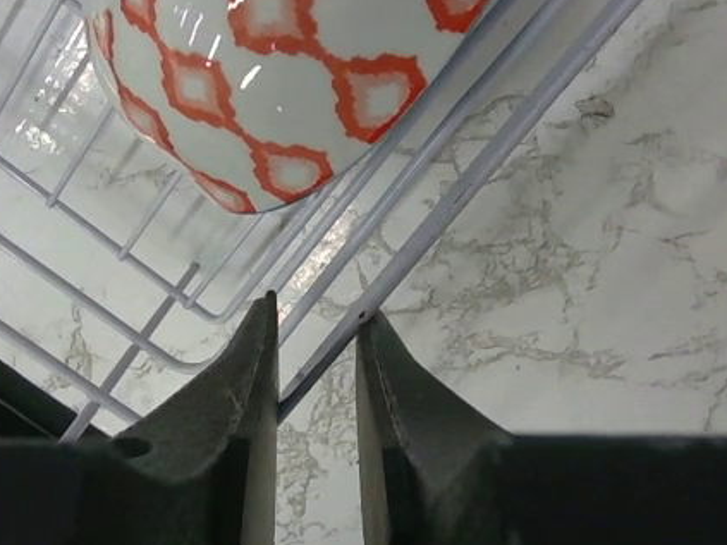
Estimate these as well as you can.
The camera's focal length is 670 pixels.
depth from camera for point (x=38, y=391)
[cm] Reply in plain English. About 28.3cm from the camera.
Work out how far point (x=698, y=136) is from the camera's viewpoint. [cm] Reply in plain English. About 22.8cm.
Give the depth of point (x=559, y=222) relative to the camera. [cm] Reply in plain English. The camera is 24.2cm from point (x=559, y=222).
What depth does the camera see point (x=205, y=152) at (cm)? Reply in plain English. Estimated at 12.5cm.
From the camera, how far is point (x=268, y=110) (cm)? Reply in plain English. I'd estimate 11.4cm.
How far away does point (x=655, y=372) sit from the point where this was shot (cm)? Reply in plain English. It's roughly 26.2cm from the lens.
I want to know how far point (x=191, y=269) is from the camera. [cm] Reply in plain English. Point (x=191, y=269) sits about 25.7cm away.
